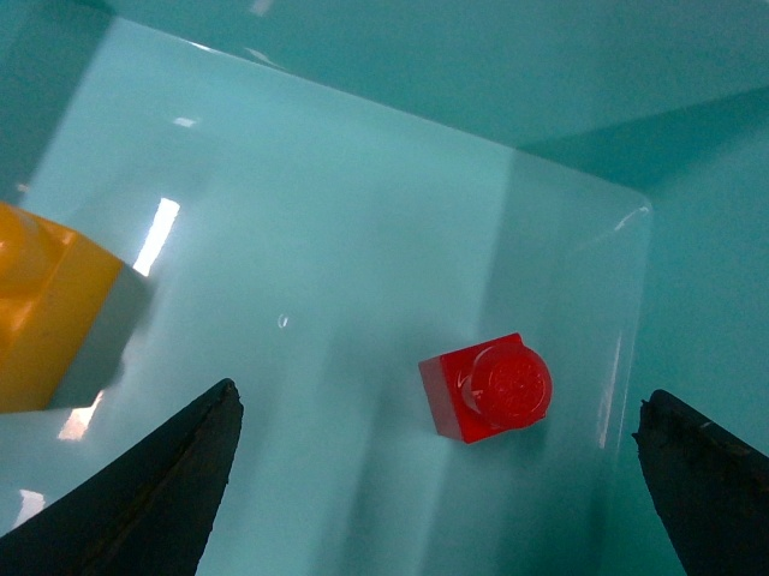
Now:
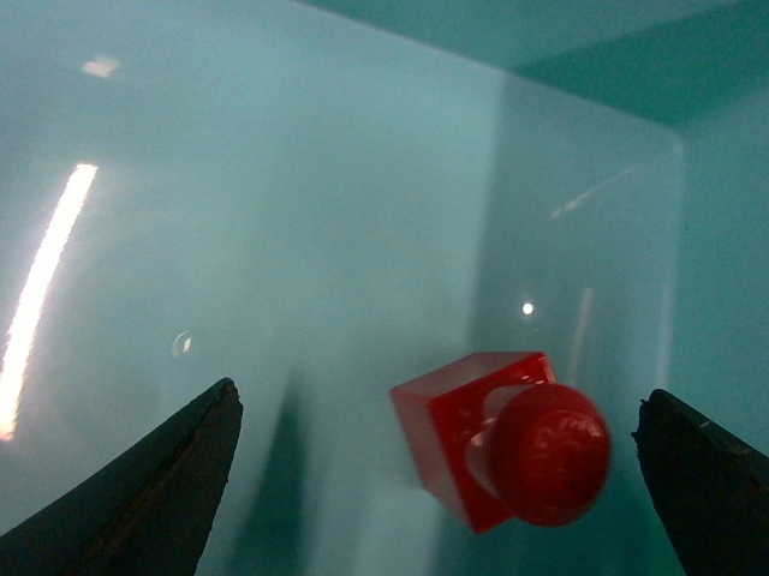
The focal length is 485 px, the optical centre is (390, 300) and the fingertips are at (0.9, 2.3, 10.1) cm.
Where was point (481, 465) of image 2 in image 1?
[469, 395]
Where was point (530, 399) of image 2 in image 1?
[500, 352]
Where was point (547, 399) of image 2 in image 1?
[509, 351]
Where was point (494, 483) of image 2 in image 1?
[475, 402]
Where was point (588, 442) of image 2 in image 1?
[533, 375]
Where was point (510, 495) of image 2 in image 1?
[483, 406]
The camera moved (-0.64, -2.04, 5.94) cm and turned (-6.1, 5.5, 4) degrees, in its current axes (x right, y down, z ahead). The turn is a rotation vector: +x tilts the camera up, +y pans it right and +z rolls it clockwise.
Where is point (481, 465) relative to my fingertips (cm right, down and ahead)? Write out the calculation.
Same point in image 1: (469, 395)
Lens distortion: small
With the camera's turn undone = (469, 395) rotated by (6.1, -5.5, -4) degrees = (425, 338)
Shift in y = 338 - 465 = -127 px
Pixels from centre = 338 - 300 = 38 px
Depth = (focal length × move down - pixels from centre × move ahead) / shift = (485 × (-2.04) - 38 × 5.94) / (-127) = (-989.4 - 225.72) / (-127) = -1215.12 / (-127) = 9.6 cm
Right of the camera = (x - centre x) × depth / focal length = (481 - 390) × 9.6 / 485 = 1.8 cm
Down from the camera = (y - centre y) × depth / focal length = (465 - 300) × 9.6 / 485 = 3.3 cm
From the fingertips = (right, down, depth) - fingertips = (1.8, 3.3, 9.6) - (0.9, 2.3, 10.1) = (0.9, 1.0, -0.5) cm
Between the fingers? yes
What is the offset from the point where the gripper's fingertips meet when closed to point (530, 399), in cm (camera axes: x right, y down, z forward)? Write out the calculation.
Same point in image 1: (500, 352)
Lens distortion: small
With the camera's turn undone = (500, 352) rotated by (6.1, -5.5, -4) degrees = (453, 294)
Shift in y = 294 - 399 = -105 px
Pixels from centre = 294 - 300 = -6 px
Depth = (focal length × move down - pixels from centre × move ahead) / shift = (485 × (-2.04) - (-6) × 5.94) / (-105) = (-989.4 - (-35.64)) / (-105) = -953.76 / (-105) = 9.1 cm
Right of the camera = (x - centre x) × depth / focal length = (530 - 390) × 9.1 / 485 = 2.6 cm
Down from the camera = (y - centre y) × depth / focal length = (399 - 300) × 9.1 / 485 = 1.9 cm
From the fingertips = (right, down, depth) - fingertips = (2.6, 1.9, 9.1) - (0.9, 2.3, 10.1) = (1.7, -0.4, -1.0) cm
Between the fingers? yes
